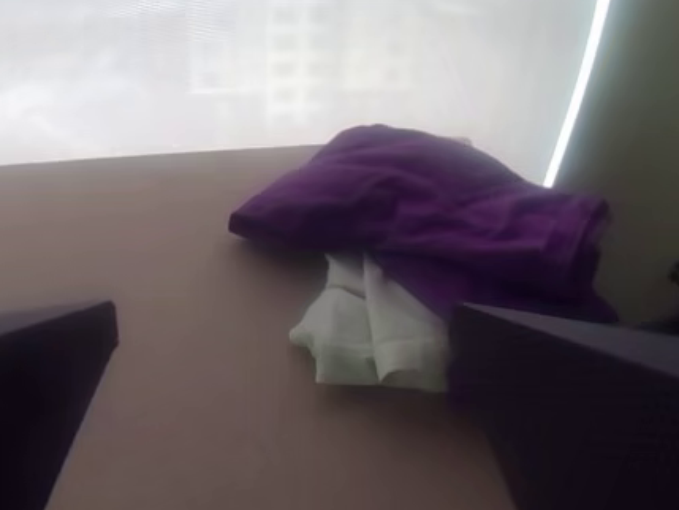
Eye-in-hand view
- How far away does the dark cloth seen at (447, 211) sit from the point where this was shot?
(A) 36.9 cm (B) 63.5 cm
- A
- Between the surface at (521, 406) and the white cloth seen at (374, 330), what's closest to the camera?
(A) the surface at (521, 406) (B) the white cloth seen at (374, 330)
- A
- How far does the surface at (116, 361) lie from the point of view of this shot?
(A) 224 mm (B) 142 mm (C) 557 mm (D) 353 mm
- D
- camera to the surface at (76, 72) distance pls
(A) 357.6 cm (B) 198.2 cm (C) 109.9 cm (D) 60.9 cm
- D
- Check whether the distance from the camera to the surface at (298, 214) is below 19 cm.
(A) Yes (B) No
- B
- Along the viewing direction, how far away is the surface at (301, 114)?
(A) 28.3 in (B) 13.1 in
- A
